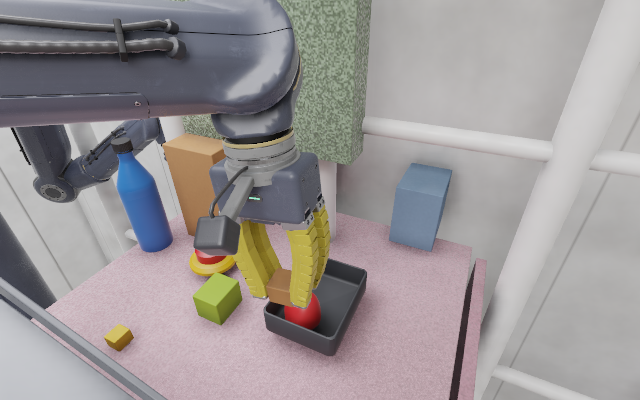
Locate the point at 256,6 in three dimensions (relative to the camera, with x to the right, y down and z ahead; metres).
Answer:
(-0.045, -0.136, 0.238)

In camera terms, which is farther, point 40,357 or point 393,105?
point 393,105

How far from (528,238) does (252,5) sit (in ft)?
1.661

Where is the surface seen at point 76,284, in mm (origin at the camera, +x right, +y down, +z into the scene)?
(-1219, 423, 1697)

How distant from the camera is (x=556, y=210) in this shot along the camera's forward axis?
0.483 metres

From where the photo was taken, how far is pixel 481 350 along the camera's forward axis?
684mm

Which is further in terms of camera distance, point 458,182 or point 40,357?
point 458,182

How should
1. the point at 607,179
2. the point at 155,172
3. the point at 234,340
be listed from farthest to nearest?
1. the point at 155,172
2. the point at 607,179
3. the point at 234,340

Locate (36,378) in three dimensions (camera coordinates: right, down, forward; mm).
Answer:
(-313, 197, 374)

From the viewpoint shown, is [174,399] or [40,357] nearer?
[40,357]

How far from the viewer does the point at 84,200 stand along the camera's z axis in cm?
158.5

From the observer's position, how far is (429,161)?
0.756m

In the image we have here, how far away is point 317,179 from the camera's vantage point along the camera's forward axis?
1.037 feet

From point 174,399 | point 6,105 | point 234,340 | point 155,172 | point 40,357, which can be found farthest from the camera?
point 155,172

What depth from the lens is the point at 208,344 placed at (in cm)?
53.1

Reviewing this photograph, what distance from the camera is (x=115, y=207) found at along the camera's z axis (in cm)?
107.5

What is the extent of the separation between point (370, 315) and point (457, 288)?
0.175 m

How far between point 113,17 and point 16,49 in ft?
0.172

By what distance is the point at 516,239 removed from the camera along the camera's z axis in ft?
1.800

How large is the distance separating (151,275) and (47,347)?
26.2cm

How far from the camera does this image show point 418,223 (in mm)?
678

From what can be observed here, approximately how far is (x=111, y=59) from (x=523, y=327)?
40.03 inches

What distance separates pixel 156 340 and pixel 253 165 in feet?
1.361
